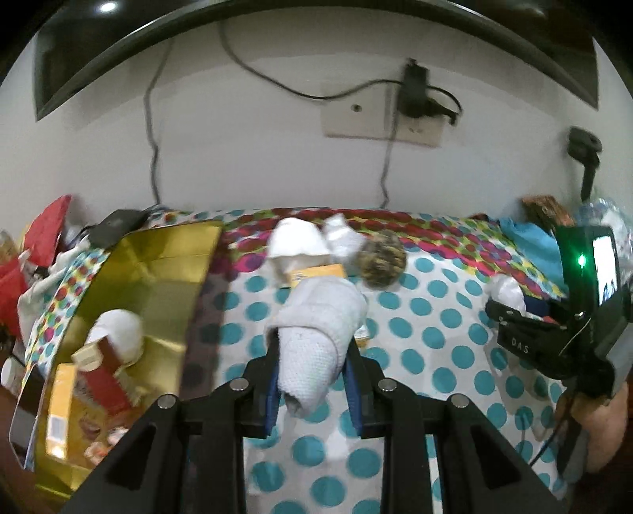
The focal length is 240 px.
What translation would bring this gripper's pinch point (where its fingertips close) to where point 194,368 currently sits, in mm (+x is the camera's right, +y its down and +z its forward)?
(-82, 32, 15)

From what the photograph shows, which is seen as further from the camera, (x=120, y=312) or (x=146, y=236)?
(x=146, y=236)

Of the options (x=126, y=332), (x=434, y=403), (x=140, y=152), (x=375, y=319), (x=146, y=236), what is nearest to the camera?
(x=434, y=403)

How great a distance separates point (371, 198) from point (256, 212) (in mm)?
185

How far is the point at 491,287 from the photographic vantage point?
23.0 centimetres

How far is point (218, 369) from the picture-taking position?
0.19 meters

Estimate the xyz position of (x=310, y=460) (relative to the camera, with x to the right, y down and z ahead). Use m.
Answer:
(-0.001, 0.131, 0.133)

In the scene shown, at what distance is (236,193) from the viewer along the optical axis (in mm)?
370

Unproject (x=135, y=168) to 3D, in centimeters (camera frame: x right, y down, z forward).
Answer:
(-32.8, -19.4, 32.9)

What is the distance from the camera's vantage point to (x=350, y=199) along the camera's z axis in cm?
37.1

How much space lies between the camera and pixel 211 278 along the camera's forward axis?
7.98 inches

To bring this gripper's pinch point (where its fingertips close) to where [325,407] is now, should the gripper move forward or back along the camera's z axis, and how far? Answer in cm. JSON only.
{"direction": "forward", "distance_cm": 3.3}

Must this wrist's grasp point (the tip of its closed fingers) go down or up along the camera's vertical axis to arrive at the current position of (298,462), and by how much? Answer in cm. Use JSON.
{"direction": "down", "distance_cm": 9.7}

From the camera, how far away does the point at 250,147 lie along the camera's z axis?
12.49 inches

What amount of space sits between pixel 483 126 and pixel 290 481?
0.48 metres

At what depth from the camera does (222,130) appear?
0.30m

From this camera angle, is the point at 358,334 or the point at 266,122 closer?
the point at 358,334

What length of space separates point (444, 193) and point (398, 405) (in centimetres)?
38.2

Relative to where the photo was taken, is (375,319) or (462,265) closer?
(375,319)

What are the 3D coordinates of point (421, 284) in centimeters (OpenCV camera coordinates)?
(12.2, 1.3, 25.3)

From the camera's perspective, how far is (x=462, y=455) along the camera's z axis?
0.135ft

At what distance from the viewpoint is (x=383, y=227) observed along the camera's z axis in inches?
13.23

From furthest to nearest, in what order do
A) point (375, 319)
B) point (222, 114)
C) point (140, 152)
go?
1. point (140, 152)
2. point (222, 114)
3. point (375, 319)

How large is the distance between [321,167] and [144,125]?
0.31 m

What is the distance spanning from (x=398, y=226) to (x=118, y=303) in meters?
0.40

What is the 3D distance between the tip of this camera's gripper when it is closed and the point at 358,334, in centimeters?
5.9
